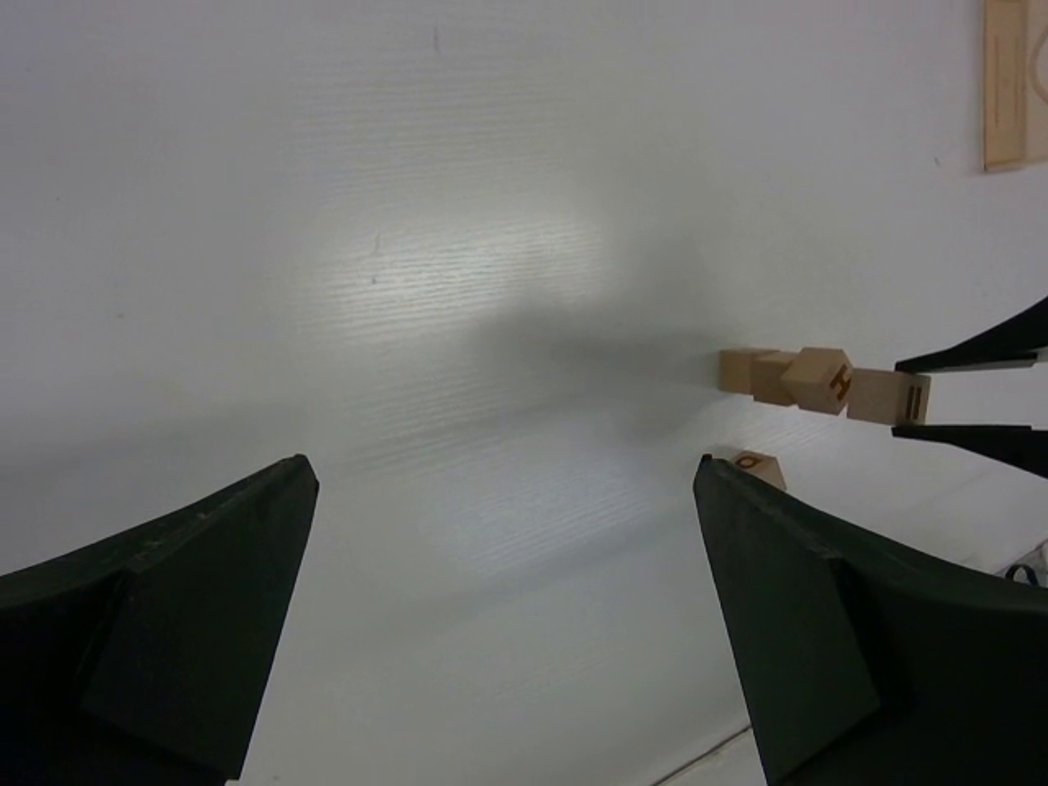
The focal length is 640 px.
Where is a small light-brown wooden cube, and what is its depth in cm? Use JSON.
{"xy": [737, 361], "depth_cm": 44.8}
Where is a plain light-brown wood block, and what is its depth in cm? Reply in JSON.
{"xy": [770, 367], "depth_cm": 42.1}
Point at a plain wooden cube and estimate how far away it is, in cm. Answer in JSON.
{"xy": [886, 397], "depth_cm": 35.5}
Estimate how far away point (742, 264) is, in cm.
46.0
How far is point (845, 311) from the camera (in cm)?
51.7
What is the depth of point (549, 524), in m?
0.41
